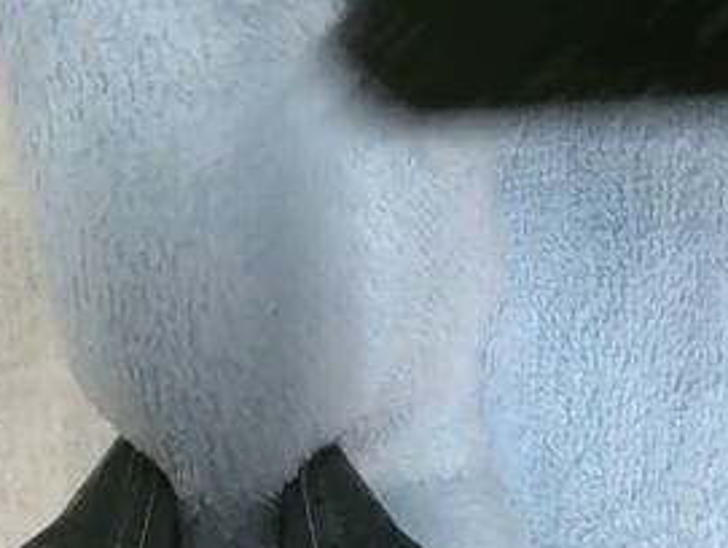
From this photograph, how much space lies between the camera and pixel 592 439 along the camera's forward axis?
7.38 inches

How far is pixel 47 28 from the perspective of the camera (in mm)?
141

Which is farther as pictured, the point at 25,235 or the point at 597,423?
the point at 597,423

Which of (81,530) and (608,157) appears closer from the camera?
(81,530)

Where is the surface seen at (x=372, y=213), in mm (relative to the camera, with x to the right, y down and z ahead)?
(1, -9, 159)

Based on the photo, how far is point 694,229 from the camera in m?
0.180

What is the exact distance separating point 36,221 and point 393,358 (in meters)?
0.058

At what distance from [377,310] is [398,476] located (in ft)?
0.102

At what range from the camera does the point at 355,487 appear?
11.8 cm

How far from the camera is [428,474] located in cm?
17.9

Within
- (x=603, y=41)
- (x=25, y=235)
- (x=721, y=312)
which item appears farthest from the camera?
(x=721, y=312)

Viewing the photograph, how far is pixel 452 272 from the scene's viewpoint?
17.0cm

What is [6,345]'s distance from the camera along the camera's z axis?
16.3 cm

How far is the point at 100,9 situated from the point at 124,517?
0.232ft

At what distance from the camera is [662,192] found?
17.7 centimetres

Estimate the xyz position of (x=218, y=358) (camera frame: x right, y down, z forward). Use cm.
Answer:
(-2.0, 1.1, 14.2)

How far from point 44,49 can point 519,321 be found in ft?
0.287

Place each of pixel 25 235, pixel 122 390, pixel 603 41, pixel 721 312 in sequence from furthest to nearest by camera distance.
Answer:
pixel 721 312
pixel 25 235
pixel 122 390
pixel 603 41

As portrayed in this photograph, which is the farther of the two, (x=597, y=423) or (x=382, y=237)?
(x=597, y=423)

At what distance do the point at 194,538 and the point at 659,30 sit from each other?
0.257 feet

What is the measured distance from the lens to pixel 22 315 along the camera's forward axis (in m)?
0.162

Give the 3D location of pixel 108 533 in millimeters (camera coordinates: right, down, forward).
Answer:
(-25, 25, 99)

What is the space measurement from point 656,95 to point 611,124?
7.8 cm
